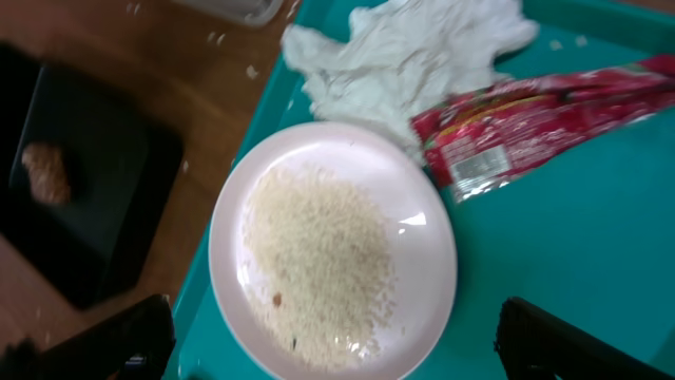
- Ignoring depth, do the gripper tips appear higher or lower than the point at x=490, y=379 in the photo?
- higher
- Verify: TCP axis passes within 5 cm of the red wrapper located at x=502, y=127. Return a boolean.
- false
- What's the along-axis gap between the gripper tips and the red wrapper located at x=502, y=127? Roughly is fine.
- 5 in
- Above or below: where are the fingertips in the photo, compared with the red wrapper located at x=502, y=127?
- below
